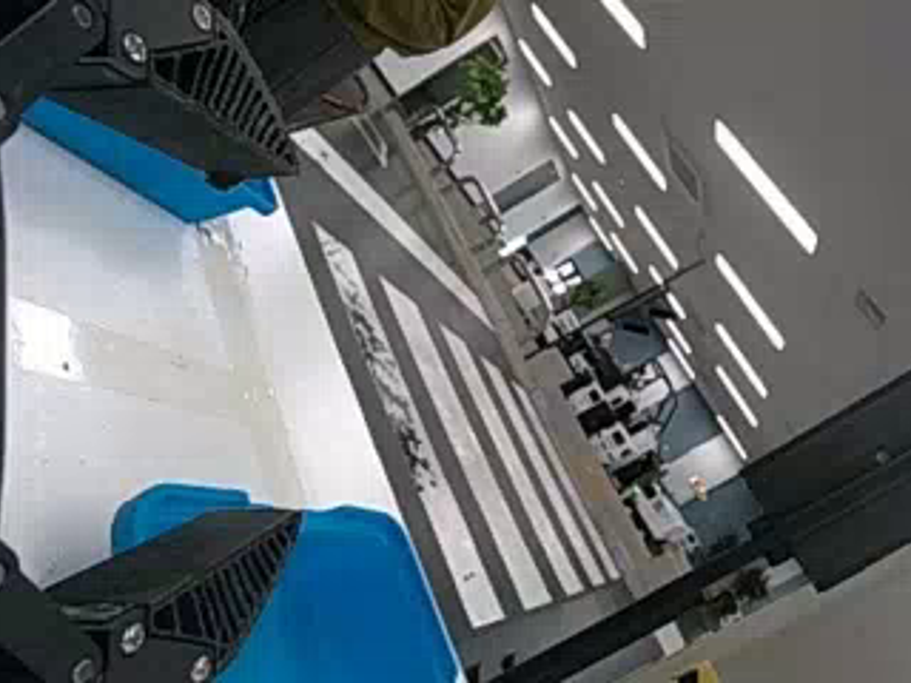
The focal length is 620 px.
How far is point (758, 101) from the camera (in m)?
4.035
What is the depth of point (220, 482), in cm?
42.3
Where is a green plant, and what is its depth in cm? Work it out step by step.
Location: (479, 106)
Edges: (478, 123), (485, 58)
Size in the image = sqrt((485 - 478)^2 + (123 - 58)^2) = 65 px
Physical size: about 82.6 cm
Depth = focal length * physical size / size in the image = 620 * 82.6 / 65 = 787.9 cm
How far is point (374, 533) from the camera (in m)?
0.437
